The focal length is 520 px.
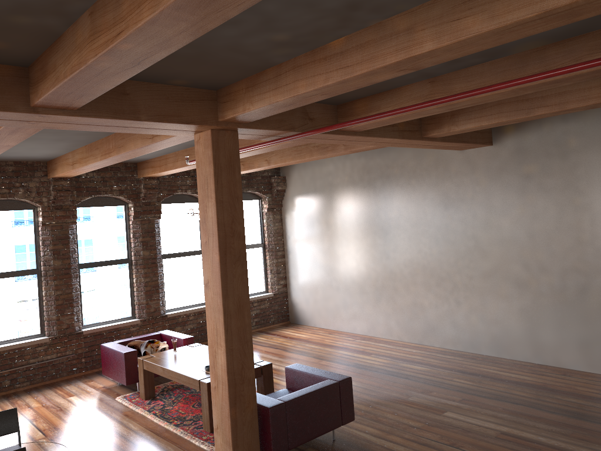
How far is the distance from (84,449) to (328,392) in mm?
2659

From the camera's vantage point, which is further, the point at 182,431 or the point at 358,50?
the point at 182,431

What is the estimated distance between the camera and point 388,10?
292 centimetres

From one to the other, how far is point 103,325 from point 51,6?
708cm

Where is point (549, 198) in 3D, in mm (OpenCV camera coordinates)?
(3334, -44, 6974)

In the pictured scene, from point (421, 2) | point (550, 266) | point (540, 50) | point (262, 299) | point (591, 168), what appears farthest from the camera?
point (262, 299)

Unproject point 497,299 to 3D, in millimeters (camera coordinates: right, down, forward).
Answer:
(2869, 1432, 7576)

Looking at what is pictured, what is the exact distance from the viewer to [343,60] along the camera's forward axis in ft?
10.9

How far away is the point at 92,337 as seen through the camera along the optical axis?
8.40 metres

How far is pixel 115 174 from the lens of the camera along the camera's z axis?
346 inches

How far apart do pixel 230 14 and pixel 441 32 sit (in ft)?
4.03

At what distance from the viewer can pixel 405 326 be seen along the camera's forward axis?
8.83 m

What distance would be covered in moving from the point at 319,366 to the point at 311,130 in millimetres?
4322

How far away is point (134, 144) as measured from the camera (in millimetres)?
5681

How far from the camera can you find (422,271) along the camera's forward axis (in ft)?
28.0

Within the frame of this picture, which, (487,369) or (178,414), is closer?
(178,414)

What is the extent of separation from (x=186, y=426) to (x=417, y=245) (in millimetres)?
4598

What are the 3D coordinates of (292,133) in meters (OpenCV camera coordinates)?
(-0.08, -0.67, 5.07)

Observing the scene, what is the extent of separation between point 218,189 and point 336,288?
596 cm

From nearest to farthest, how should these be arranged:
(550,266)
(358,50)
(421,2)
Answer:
(421,2) < (358,50) < (550,266)

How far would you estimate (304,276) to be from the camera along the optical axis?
10.7 metres

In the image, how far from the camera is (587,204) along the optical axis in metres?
6.62

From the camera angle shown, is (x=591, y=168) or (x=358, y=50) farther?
(x=591, y=168)
